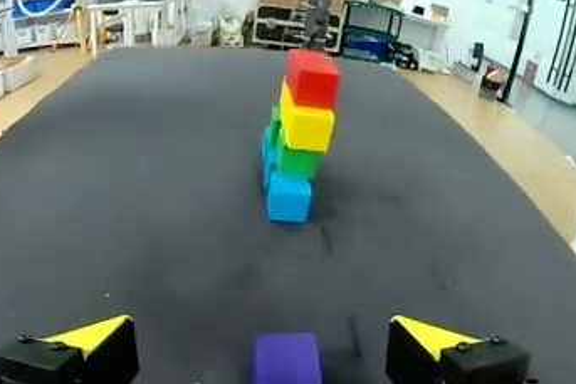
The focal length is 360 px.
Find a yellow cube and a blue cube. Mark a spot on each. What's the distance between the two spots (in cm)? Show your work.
Yellow cube: at (306, 126), depth: about 25.5 cm
Blue cube: at (288, 193), depth: about 27.2 cm
Offset across the image: about 5.1 cm
Depth offset = 27.2 - 25.5 = 1.7 cm
Total distance = sqrt(offset across the image^2 + depth offset^2) = sqrt(5.1^2 + 1.7^2) = 5.4 cm
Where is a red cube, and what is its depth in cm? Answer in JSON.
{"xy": [314, 79], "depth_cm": 24.6}
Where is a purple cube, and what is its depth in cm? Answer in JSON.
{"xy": [288, 381], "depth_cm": 14.6}
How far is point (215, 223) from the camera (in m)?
0.276
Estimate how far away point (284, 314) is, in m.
0.213
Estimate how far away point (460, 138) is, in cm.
48.5
